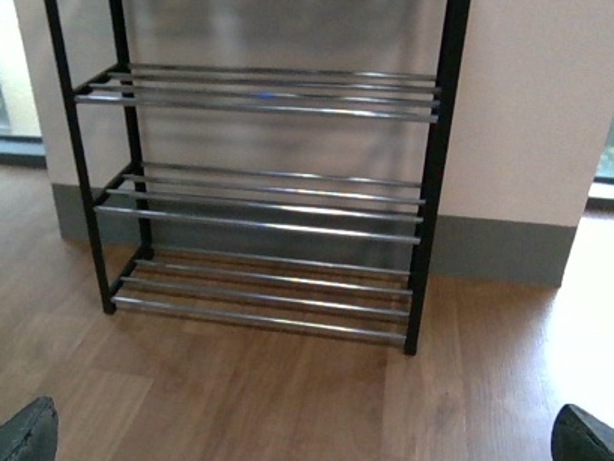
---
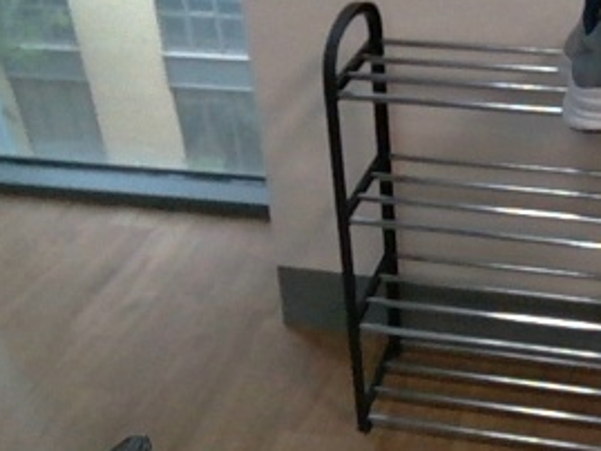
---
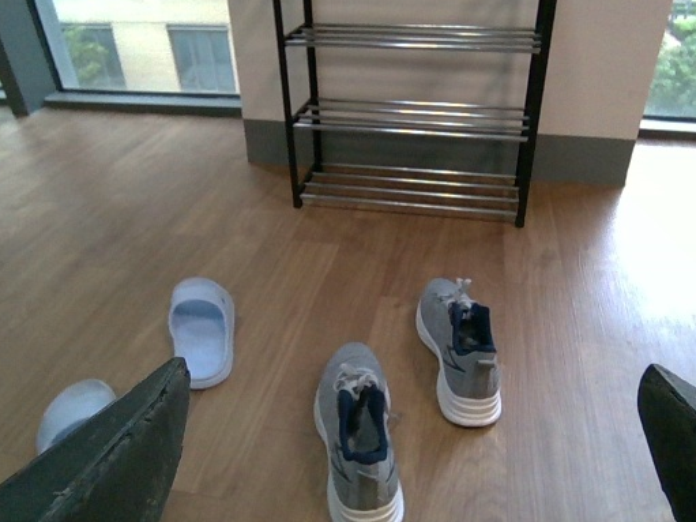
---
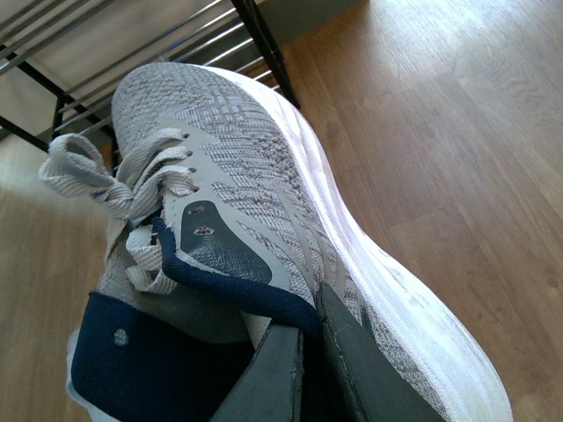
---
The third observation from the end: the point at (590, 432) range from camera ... 1.098 meters
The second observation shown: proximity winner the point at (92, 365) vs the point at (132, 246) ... the point at (92, 365)
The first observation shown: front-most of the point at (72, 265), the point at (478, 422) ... the point at (478, 422)
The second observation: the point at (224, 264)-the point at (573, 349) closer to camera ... the point at (573, 349)
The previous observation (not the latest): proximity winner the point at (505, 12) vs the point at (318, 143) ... the point at (505, 12)
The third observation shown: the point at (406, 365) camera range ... 0.824 meters
